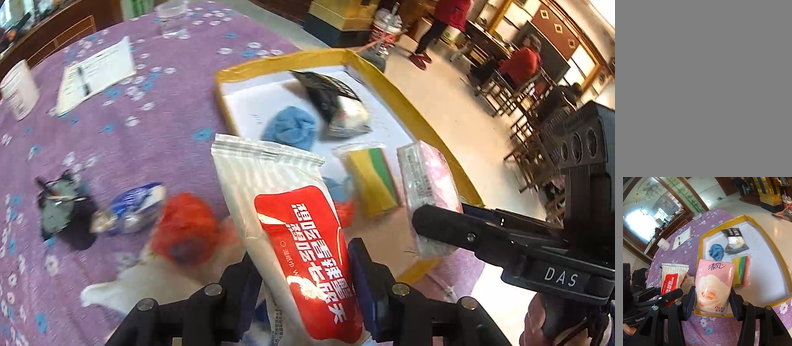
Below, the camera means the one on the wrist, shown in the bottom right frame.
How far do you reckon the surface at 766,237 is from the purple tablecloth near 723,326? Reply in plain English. A straight line from the surface at 766,237 to the purple tablecloth near 723,326 would be 26.3 centimetres long.
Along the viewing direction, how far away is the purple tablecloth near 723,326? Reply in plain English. Along the camera's viewing axis, the purple tablecloth near 723,326 is 14.6 centimetres out.
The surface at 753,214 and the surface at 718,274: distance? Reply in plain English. A straight line from the surface at 753,214 to the surface at 718,274 would be 207.3 centimetres long.
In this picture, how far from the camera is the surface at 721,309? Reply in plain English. The surface at 721,309 sits 9.0 centimetres from the camera.
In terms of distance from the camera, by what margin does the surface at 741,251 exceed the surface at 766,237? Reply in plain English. The camera's distance to the surface at 741,251 is greater than its distance to the surface at 766,237 by 6.0 centimetres.
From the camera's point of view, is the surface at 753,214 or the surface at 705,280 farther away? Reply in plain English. Given the surface at 705,280 and the surface at 753,214, the farther one from the lens is the surface at 753,214.
